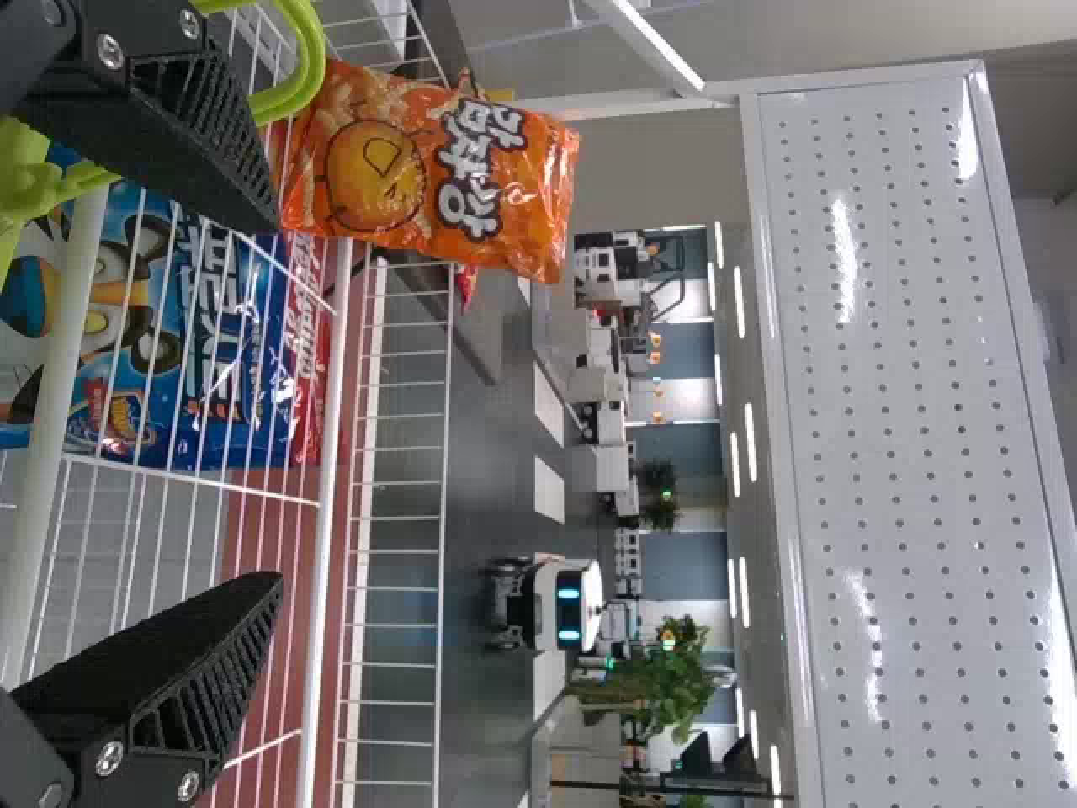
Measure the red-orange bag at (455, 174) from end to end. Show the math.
True size ≈ 21.8 cm
Opposite edges: (292, 140), (571, 199)
Size in the image = √((571 - 292)² + (199 - 140)²) = 285 px
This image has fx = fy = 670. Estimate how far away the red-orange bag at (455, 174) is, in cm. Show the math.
Distance from the camera = focal length × true size / size in the image = 670 × 21.8 / 285 = 51.2 cm
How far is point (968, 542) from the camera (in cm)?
43.3
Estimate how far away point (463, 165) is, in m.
0.499
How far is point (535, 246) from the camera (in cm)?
50.6
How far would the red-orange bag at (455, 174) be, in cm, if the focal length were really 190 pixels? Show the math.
Distance from the camera = focal length × true size / size in the image = 190 × 21.8 / 285 = 14.5 cm
